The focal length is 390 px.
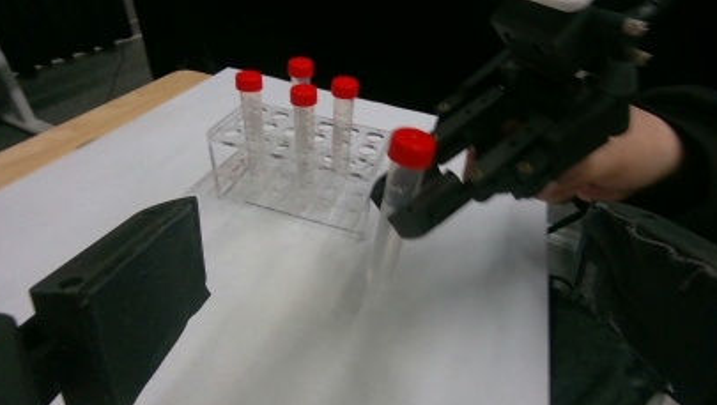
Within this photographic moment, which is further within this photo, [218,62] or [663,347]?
[218,62]

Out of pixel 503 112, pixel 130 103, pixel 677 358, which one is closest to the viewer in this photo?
pixel 677 358

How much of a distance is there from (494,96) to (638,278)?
0.156m

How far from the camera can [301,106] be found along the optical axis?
0.292m

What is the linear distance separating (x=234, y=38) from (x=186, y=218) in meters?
1.428

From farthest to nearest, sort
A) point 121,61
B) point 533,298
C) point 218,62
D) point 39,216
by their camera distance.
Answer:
point 121,61 → point 218,62 → point 39,216 → point 533,298

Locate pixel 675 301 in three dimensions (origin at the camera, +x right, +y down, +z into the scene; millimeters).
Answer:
(54, 17, 66)

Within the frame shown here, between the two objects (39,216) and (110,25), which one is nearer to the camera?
(39,216)

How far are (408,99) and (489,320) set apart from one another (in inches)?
32.25

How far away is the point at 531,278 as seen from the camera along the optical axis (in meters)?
0.332

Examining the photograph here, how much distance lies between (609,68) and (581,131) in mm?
32

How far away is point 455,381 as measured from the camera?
0.842ft

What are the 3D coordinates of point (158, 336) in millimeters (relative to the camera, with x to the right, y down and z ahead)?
(-38, 25, 71)

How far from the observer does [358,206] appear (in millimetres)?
338

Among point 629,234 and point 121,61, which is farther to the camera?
point 121,61

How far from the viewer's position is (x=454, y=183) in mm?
186

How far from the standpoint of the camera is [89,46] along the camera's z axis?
206.6 centimetres

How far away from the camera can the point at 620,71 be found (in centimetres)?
17.3

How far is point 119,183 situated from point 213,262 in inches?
6.09

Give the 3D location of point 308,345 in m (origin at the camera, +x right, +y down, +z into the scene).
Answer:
(-0.035, 0.100, 0.268)

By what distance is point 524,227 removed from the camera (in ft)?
1.253

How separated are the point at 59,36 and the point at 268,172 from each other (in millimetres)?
2271

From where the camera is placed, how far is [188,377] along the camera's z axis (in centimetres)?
24.4
